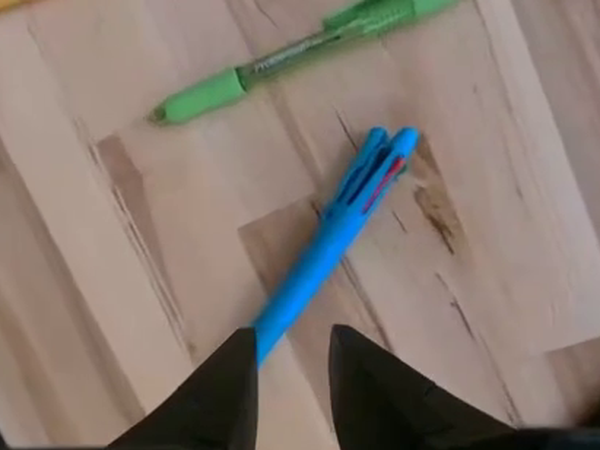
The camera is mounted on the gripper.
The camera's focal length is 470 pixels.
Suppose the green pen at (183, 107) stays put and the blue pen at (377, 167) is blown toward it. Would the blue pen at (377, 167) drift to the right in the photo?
no
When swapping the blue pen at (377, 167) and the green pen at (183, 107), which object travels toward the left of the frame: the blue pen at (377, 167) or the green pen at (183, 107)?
the blue pen
